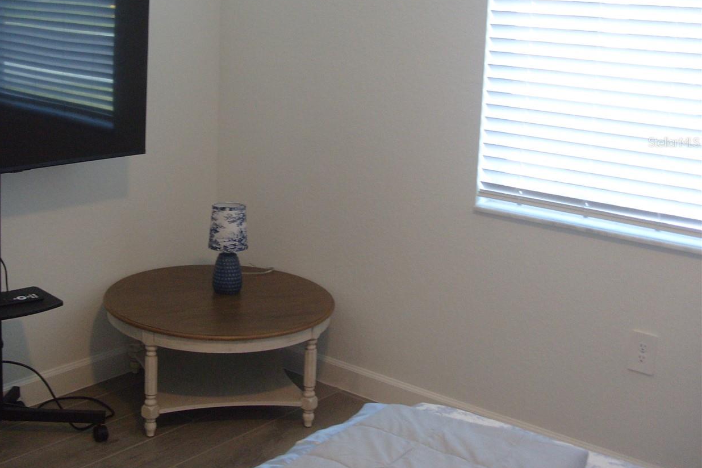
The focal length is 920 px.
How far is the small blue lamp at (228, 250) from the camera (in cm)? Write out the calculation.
Endpoints: (227, 202), (227, 295)
Actual size ≈ 37.5 cm
Apparent size = 295 - 202 = 93 px
Distance from the camera = focal length × actual size / apparent size = 920 × 37.5 / 93 = 371.0 cm
